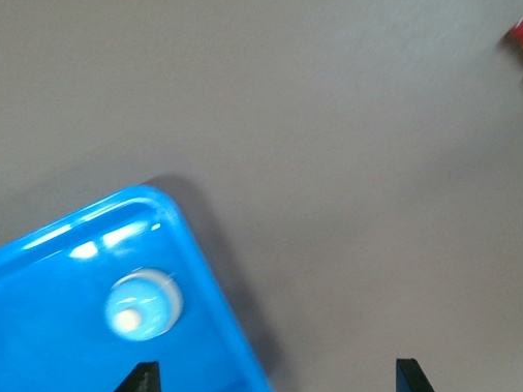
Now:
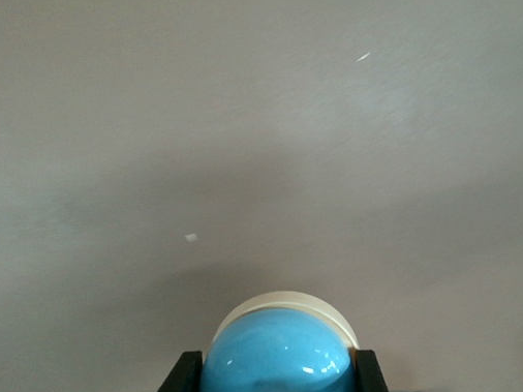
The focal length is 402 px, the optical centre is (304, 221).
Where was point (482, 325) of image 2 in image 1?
out of view
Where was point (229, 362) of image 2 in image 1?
moved
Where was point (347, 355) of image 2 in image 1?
moved
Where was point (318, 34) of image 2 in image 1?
out of view
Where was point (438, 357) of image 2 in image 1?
out of view
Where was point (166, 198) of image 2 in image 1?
out of view
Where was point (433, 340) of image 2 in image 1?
out of view
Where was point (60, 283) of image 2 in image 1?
out of view
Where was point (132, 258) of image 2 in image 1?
out of view
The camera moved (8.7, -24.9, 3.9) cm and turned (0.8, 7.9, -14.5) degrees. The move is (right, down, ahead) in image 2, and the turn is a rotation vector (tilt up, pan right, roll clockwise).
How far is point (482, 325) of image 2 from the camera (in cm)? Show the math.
Match in image 1: out of view, so can't triangulate
Depth: about 30.2 cm
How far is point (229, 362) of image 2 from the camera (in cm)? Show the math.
Match in image 1: it moved, so can't triangulate
Depth: about 13.1 cm
